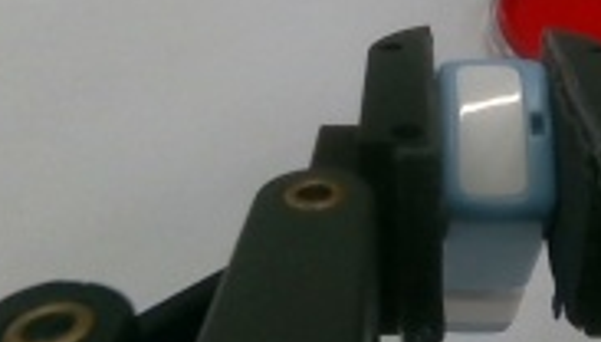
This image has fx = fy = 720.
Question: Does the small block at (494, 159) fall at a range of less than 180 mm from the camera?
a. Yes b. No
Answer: a. Yes

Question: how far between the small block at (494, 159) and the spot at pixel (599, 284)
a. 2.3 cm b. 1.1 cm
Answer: a. 2.3 cm

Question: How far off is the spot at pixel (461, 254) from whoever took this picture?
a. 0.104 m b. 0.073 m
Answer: a. 0.104 m

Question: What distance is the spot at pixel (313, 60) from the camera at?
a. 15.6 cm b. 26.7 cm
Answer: b. 26.7 cm

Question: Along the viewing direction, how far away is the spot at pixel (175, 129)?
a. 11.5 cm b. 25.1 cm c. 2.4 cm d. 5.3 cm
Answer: b. 25.1 cm

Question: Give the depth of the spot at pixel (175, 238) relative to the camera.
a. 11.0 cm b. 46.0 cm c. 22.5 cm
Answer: c. 22.5 cm

